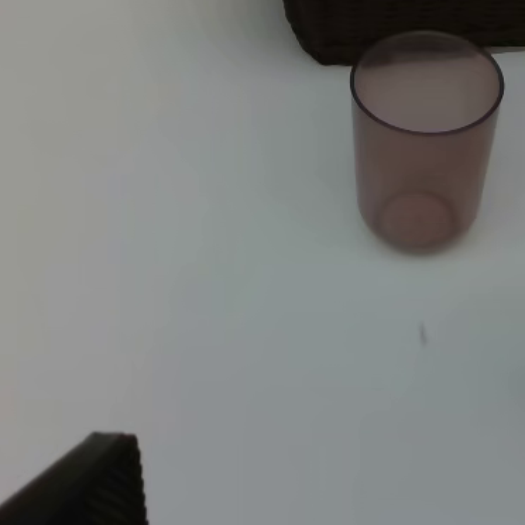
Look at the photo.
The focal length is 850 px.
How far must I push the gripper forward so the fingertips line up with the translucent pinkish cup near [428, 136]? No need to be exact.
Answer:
24 centimetres.
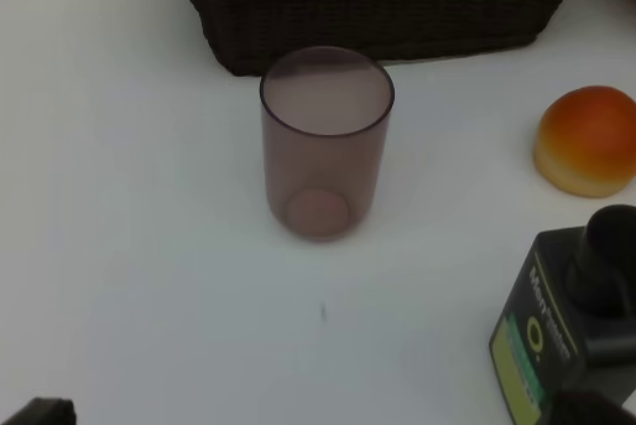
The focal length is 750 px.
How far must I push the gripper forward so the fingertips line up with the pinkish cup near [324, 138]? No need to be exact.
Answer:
24 centimetres.
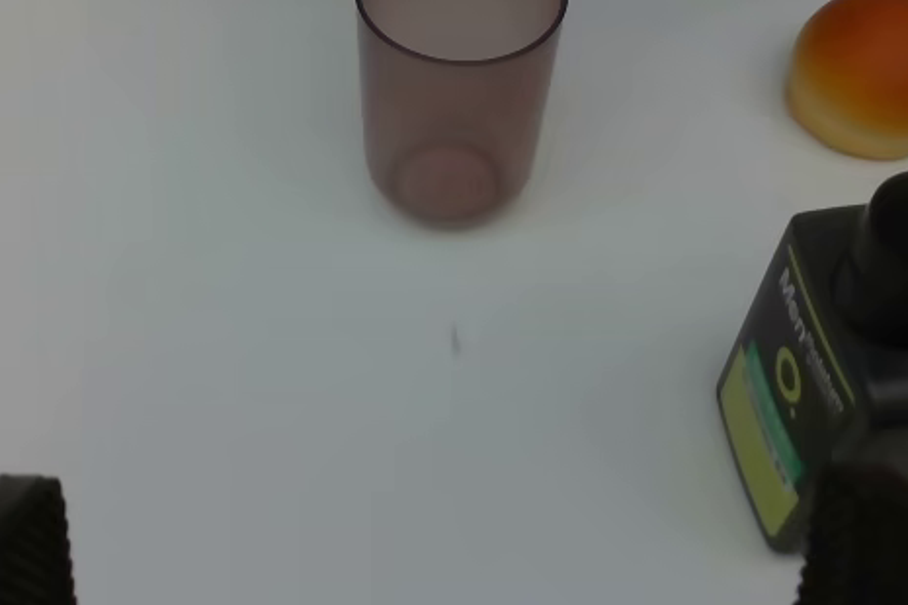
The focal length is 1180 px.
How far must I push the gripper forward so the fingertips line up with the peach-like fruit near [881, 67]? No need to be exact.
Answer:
31 centimetres.
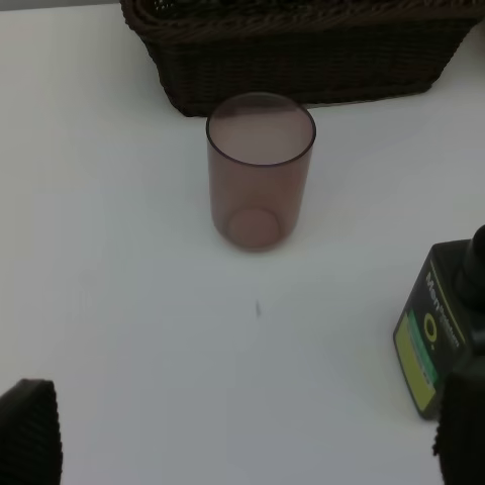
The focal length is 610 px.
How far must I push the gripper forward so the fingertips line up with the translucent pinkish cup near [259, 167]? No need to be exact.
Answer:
24 centimetres.
